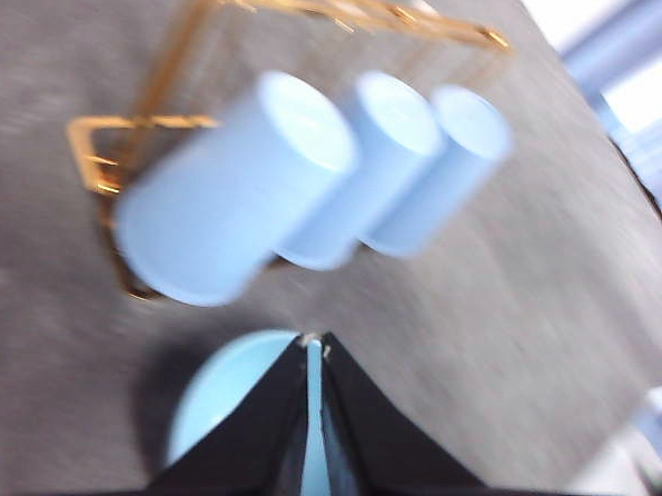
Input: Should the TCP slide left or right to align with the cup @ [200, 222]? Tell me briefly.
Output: Left for the cup @ [200, 222].
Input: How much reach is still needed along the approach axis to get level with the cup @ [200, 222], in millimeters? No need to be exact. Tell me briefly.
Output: Approx. 117 millimeters.
